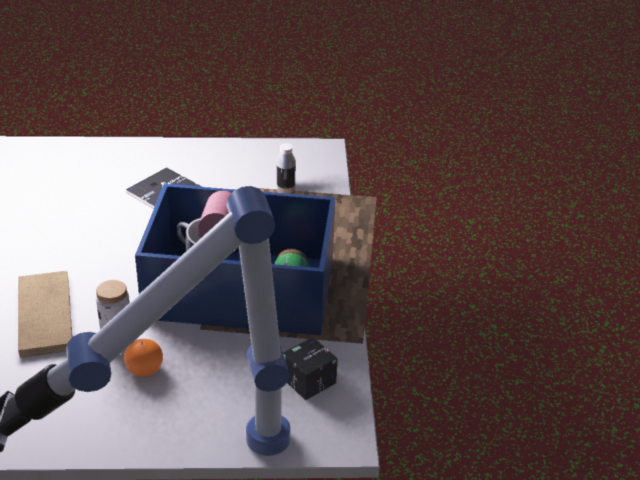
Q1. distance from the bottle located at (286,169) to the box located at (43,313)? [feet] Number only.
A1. 2.3

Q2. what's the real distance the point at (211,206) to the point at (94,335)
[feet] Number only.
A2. 2.0

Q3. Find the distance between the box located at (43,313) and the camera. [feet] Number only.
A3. 6.8

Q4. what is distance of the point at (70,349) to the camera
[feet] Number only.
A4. 5.0

